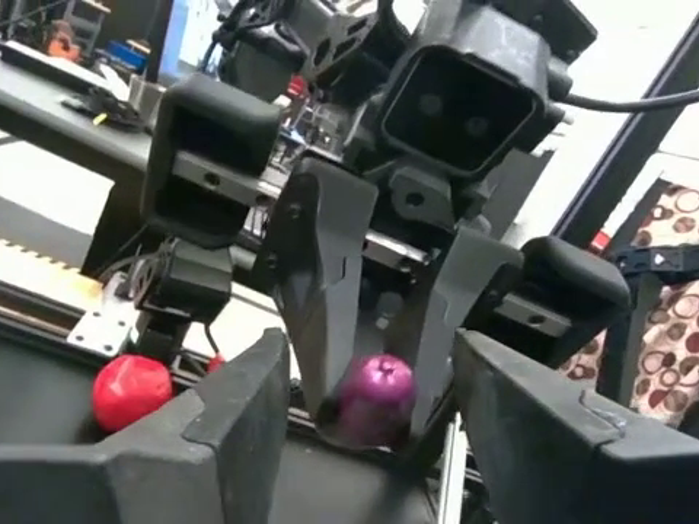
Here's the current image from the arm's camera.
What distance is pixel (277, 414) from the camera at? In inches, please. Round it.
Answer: 4 in.
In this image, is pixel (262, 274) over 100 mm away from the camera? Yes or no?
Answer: yes
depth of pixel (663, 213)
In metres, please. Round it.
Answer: Roughly 2.54 m.
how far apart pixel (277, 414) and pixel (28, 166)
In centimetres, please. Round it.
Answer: Roughly 365 cm.
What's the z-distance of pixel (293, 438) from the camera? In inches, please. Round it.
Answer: Roughly 22 in.
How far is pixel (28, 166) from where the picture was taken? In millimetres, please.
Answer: It's roughly 2997 mm from the lens.
